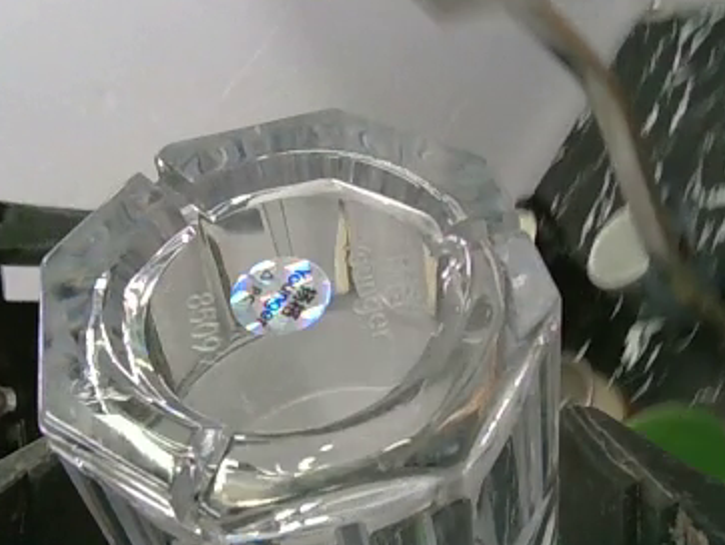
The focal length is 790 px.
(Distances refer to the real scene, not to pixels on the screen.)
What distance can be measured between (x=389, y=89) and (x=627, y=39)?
0.921 feet

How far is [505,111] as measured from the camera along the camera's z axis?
88.4cm

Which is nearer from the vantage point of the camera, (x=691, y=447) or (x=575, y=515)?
(x=575, y=515)

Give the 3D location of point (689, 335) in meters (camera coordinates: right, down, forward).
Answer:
(0.250, 0.048, 0.590)

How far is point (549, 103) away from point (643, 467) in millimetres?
844

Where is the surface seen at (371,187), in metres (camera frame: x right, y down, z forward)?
(0.001, -0.013, 0.125)

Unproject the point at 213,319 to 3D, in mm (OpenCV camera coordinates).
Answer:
(-22, 7, 118)

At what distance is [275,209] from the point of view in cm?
12.5

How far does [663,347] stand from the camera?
604mm

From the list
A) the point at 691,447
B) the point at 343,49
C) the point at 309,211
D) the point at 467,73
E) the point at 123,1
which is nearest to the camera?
the point at 309,211

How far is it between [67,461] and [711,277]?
58.7 cm

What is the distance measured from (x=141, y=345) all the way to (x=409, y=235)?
0.042 metres

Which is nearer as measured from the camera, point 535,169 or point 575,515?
point 575,515

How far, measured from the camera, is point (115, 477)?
0.101 meters

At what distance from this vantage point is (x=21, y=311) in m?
0.281

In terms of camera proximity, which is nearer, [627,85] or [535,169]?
[627,85]

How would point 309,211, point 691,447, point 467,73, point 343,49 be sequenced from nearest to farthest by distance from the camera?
point 309,211 < point 691,447 < point 343,49 < point 467,73

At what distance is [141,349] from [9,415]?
0.191 metres

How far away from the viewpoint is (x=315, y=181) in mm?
126

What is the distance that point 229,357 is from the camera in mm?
116

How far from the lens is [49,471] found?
10.9 centimetres

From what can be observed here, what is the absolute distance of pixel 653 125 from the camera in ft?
2.501

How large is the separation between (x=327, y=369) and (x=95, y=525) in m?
0.044
